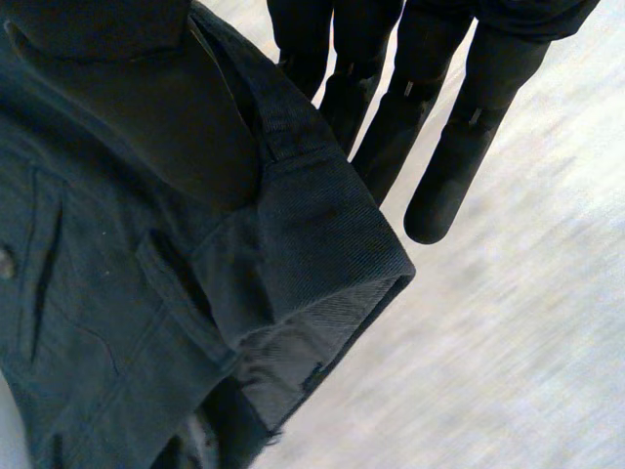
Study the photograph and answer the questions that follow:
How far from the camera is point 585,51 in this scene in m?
0.41

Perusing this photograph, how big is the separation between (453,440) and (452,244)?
0.681ft

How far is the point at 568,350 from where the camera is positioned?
0.39 metres

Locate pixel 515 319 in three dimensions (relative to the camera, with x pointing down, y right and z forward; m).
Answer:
(0.093, 0.216, 0.402)

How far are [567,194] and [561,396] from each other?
0.21 m

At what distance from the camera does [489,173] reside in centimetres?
41.2

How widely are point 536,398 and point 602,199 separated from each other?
0.712 feet

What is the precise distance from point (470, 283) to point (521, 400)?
0.13 m

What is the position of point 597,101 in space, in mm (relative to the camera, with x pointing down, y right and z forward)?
(-137, 303, 401)

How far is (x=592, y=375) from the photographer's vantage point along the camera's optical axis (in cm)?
39.0

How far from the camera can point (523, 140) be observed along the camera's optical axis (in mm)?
409

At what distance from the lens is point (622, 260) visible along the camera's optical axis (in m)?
0.39

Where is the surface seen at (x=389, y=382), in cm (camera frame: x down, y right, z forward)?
(16.3, 8.6, 41.3)

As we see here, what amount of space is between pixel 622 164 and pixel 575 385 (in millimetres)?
233

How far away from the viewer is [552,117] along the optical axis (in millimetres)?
406

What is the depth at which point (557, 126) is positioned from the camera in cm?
40.5

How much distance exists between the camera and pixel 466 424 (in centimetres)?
40.5

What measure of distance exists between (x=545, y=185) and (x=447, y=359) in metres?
0.21
